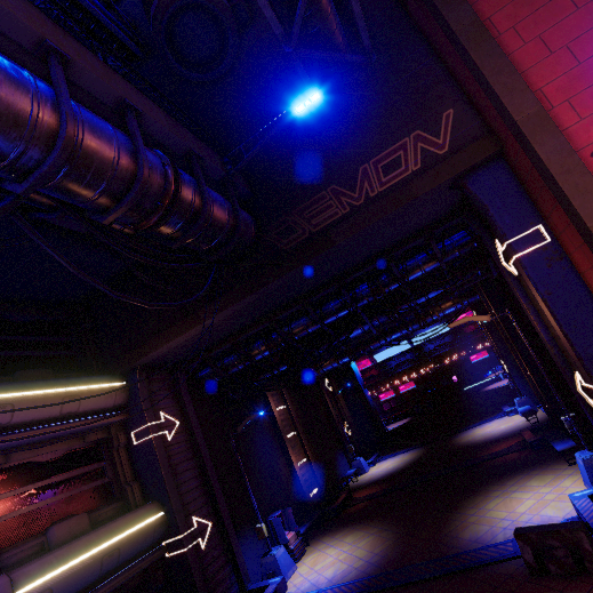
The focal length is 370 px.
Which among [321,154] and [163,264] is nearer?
[163,264]

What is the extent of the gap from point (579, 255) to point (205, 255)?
937cm

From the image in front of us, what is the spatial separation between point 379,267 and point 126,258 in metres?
9.14

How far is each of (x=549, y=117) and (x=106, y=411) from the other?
1478 cm

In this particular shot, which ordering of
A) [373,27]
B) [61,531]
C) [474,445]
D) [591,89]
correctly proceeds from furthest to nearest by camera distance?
[474,445], [373,27], [61,531], [591,89]

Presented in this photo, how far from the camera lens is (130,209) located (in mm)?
7893

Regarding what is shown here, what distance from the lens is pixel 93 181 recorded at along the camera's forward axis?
6911 millimetres

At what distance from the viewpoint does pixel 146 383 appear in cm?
1365

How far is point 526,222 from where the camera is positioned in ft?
29.2

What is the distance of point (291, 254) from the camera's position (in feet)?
36.1

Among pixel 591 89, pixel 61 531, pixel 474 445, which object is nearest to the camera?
pixel 591 89

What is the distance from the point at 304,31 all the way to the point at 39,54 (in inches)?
252

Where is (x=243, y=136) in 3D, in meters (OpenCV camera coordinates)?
(-1.77, -5.44, 12.93)

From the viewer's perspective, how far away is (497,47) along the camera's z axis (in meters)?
7.56

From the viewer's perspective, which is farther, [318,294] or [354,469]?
[354,469]

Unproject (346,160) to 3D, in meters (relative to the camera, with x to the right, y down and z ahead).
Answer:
(1.50, -3.96, 10.95)

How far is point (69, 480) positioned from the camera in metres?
11.4

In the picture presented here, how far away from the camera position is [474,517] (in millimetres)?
11740

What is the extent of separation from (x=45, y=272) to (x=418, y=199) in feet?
38.7

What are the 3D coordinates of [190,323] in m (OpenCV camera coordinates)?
(-3.50, 0.94, 12.22)

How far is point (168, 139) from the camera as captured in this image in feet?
29.3

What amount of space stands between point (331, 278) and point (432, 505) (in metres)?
10.1
